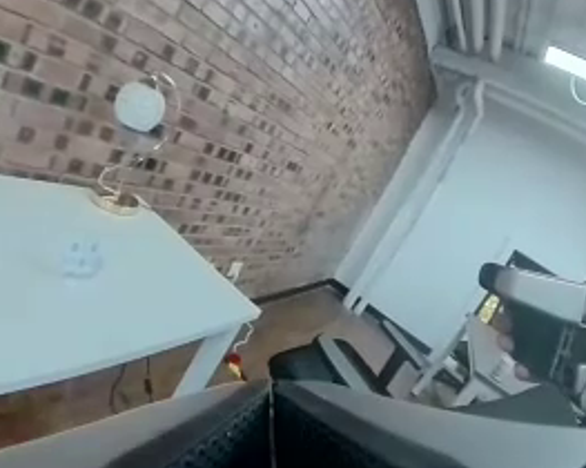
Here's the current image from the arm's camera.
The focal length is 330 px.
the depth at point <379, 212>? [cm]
approximately 357 cm

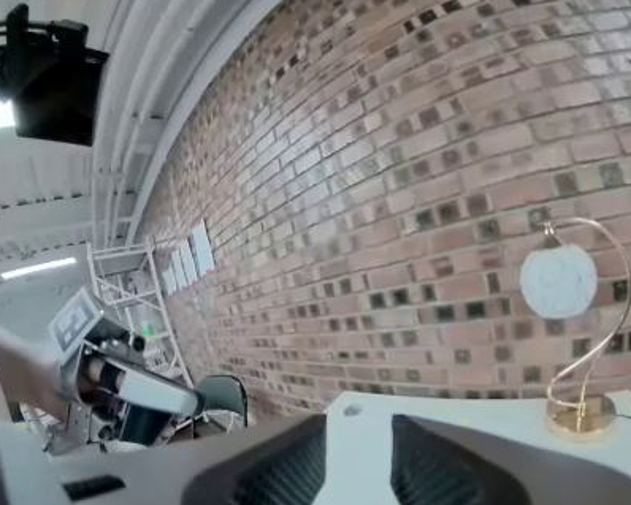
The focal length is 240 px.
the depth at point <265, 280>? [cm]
approximately 101 cm

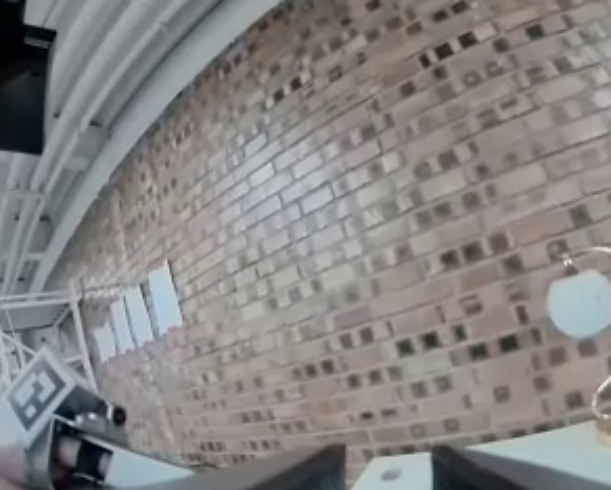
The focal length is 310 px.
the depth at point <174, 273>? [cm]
approximately 140 cm

